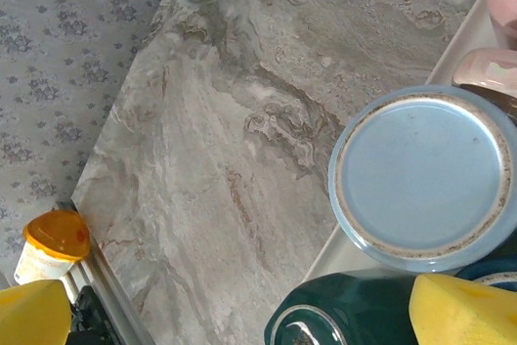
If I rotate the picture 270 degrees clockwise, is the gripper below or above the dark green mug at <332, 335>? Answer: below
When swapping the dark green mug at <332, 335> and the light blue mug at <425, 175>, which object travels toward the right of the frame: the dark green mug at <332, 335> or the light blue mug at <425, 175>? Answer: the dark green mug
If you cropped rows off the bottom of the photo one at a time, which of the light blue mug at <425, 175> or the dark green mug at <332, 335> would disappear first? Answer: the dark green mug
